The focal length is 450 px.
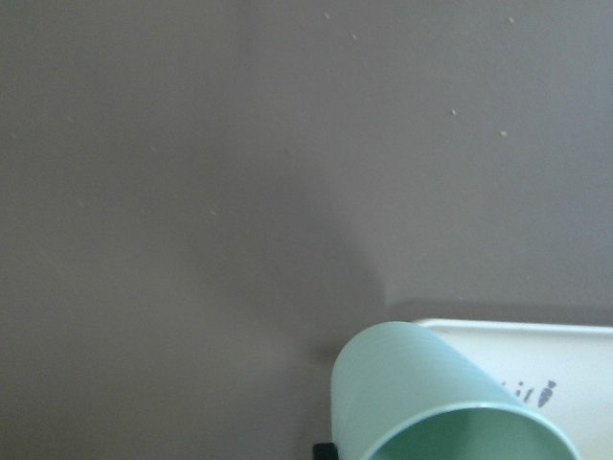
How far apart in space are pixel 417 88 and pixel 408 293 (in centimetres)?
11.5

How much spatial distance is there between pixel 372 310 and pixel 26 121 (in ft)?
0.67

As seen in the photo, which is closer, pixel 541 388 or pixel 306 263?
pixel 306 263

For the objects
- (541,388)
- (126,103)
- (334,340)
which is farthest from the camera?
(541,388)

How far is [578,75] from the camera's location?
25.9cm

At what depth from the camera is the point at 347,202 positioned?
0.25m

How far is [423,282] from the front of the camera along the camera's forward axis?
25.7 centimetres

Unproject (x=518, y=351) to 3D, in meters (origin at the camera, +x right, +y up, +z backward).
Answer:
(0.128, -0.071, -0.268)

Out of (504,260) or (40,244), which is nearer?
(40,244)

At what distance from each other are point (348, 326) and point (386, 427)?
0.11 m

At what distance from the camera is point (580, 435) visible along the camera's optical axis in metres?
0.28

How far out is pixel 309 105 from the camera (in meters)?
0.24

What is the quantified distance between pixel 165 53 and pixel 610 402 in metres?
0.34

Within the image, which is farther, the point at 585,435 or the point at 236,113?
the point at 585,435

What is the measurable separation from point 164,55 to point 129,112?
0.03 meters

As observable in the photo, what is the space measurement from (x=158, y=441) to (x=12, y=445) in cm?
7.5

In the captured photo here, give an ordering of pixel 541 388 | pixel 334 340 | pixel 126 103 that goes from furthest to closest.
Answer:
pixel 541 388
pixel 334 340
pixel 126 103

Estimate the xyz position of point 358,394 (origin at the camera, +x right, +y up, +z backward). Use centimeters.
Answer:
(2.0, -6.3, -17.3)

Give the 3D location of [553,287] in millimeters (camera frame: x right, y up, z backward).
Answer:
(149, -33, -269)

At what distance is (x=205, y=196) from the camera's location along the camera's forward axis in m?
0.23

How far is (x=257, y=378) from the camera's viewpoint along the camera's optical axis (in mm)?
249

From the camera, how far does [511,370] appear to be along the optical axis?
269 mm

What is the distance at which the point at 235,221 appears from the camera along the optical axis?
23.9cm
